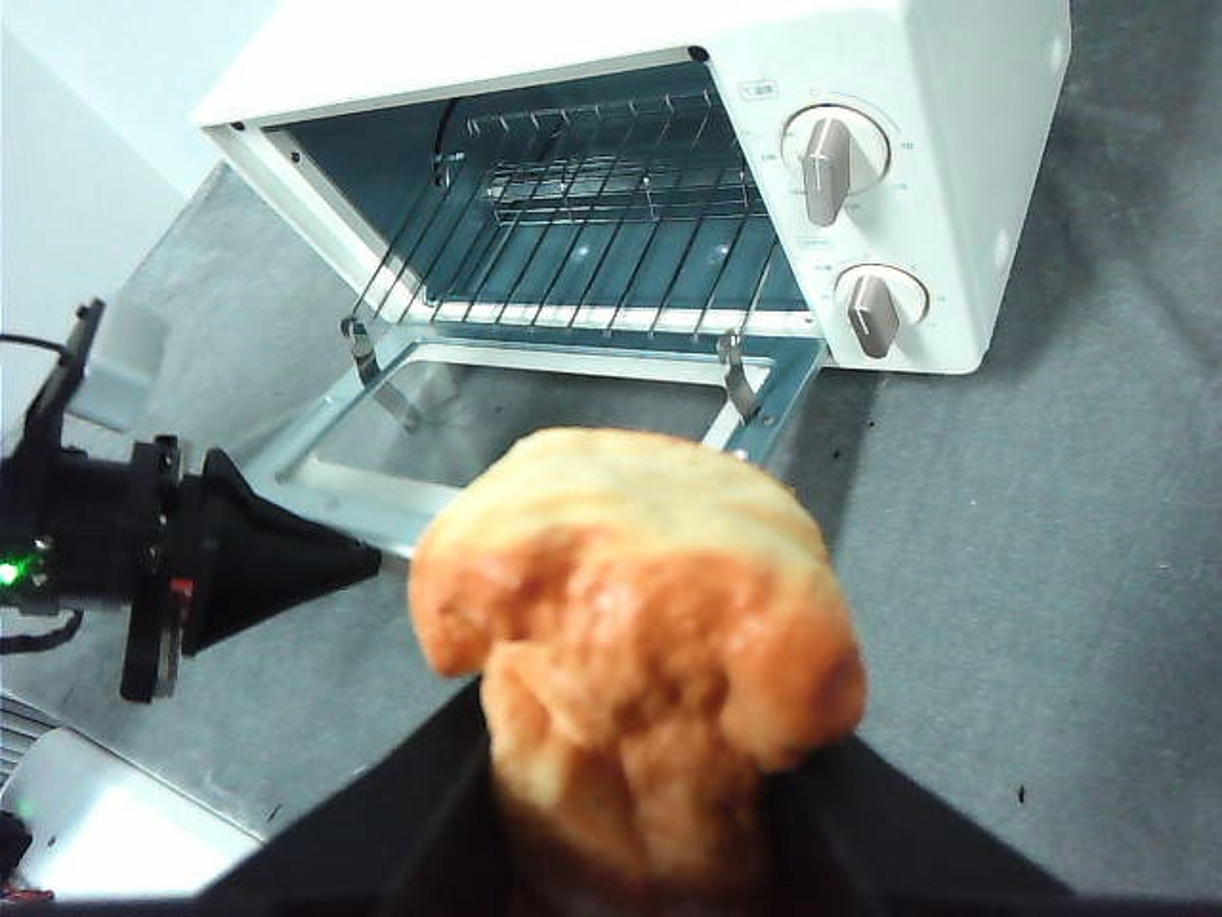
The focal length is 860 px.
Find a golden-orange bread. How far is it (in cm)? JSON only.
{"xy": [640, 640], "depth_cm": 7.8}
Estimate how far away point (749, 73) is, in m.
0.27
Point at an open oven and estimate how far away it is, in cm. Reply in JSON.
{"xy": [955, 172], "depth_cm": 29.2}
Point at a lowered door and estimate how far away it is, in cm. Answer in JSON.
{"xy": [461, 430], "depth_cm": 53.1}
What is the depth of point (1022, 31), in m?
0.34
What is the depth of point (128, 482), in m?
0.37
